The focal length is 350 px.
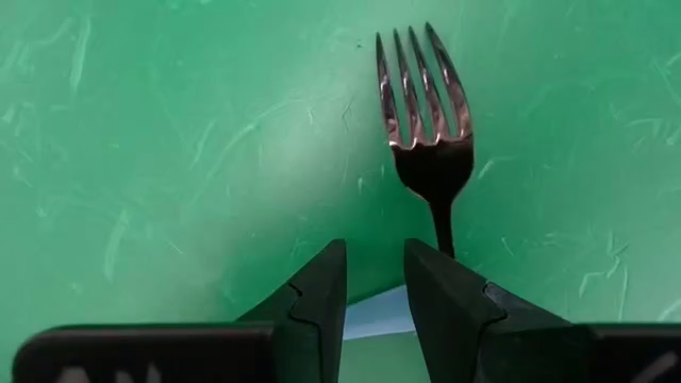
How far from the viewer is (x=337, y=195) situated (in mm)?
110

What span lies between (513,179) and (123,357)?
0.348ft

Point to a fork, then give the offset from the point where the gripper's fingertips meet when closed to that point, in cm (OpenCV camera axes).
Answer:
[434, 168], offset (1.8, -2.7, -0.2)

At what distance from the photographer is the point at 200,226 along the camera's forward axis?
0.113 metres

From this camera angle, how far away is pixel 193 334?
3.5 centimetres

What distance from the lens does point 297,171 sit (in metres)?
0.110

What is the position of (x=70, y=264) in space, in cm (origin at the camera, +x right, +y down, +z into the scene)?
(-9.3, 2.4, 11.6)

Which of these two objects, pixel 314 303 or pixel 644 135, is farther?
pixel 644 135

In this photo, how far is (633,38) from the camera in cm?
10.3

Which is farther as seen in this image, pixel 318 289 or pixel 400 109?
pixel 400 109

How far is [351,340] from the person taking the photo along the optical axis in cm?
11.0

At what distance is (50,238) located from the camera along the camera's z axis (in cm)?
11.7

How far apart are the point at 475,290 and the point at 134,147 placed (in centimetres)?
11.1

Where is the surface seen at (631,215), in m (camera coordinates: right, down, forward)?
(0.088, 0.006, 0.105)

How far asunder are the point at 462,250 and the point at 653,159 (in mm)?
64

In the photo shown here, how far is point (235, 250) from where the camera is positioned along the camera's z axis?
0.113 metres

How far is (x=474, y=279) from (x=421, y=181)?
39 millimetres
